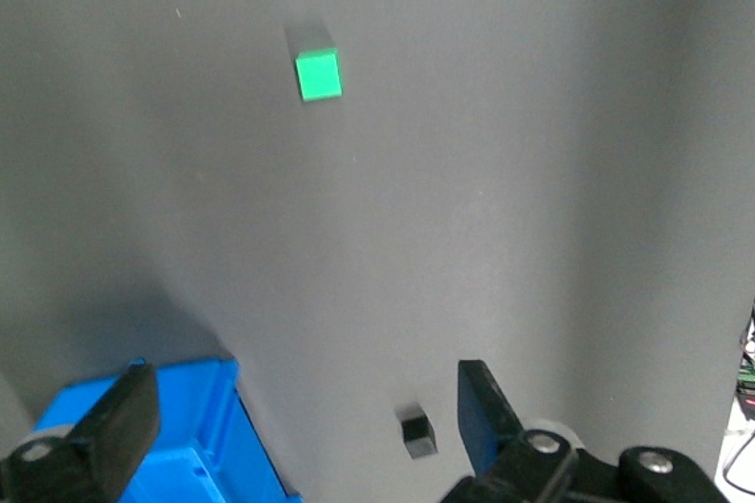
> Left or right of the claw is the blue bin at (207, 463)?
Left, I think.
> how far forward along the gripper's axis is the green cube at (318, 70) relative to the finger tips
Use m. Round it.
I'd say 0.29 m.
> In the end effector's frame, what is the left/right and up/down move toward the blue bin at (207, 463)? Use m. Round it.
It's 0.12 m left and 0.23 m down.
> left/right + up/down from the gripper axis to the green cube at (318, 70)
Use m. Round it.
It's 0.01 m left and 0.15 m up.
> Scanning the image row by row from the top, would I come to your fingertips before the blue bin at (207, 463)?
Yes.
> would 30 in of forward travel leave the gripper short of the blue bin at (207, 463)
No
